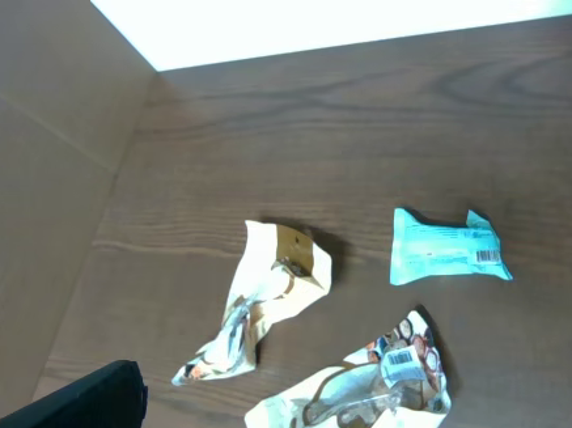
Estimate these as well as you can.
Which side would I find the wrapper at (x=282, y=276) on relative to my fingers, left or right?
Left!

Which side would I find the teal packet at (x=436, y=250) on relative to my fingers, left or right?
Right!

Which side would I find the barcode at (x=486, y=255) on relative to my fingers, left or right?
Right!

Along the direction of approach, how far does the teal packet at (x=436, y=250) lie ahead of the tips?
Estimated 32.0 centimetres.

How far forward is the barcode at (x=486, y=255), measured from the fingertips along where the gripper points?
About 30.4 centimetres, forward only.

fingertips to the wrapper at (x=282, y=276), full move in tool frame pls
In the end effector's frame, the offset from the fingertips to the wrapper at (x=282, y=276) is 7.0 centimetres to the left, 17.8 centimetres down and 33.6 centimetres forward.

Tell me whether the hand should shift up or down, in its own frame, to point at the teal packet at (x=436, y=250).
Go down.

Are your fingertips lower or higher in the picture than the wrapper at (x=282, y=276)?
The fingertips are lower in the picture.

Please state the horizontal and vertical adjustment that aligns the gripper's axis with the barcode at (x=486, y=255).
Go 14.2 centimetres to the right and 13.4 centimetres down.

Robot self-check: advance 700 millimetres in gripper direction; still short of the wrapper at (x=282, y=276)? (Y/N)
N

